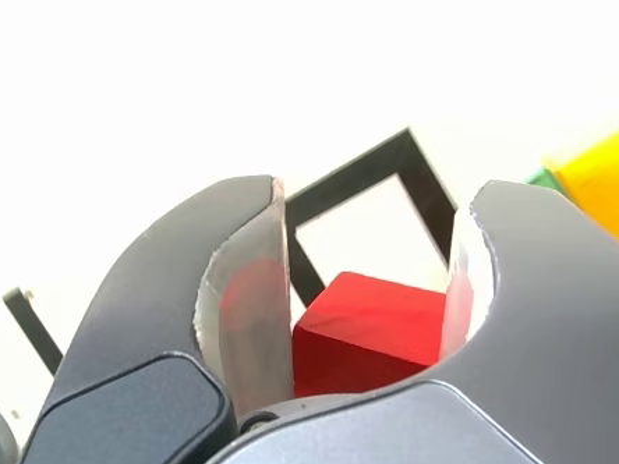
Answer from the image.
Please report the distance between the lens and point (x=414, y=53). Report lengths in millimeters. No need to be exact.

The camera is 259 mm from point (x=414, y=53).

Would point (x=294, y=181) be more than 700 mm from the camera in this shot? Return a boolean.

False

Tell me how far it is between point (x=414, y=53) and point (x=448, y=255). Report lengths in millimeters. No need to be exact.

Around 100 mm.

